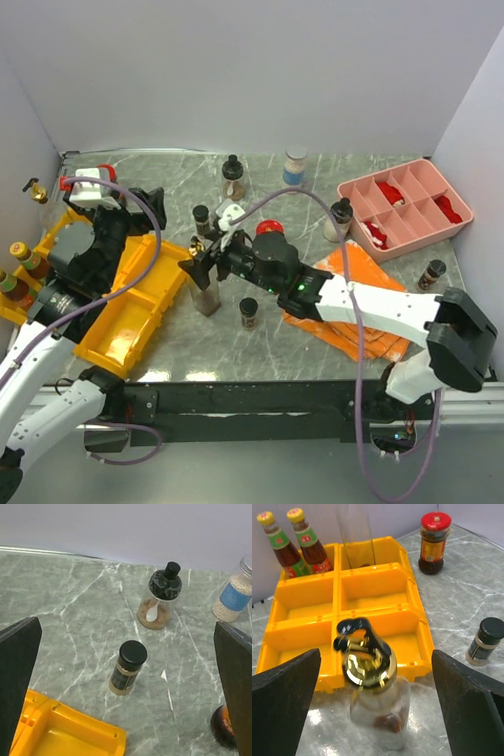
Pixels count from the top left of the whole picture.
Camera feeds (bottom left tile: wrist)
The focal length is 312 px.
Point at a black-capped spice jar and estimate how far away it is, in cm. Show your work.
Pixel: (127, 667)
Opposite edges: (117, 662), (138, 673)
Apparent size = √((138 - 117)² + (673 - 662)²) = 24 px
Physical size ≈ 3.6 cm
Depth = focal length × physical size / apparent size = 312 × 3.6 / 24 = 46.8 cm
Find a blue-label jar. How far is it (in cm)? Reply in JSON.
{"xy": [239, 592], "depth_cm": 61.0}
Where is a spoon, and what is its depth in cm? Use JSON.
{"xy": [152, 613], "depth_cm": 58.6}
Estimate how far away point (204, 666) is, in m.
0.581
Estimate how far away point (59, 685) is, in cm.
49.3
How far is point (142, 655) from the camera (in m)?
0.443
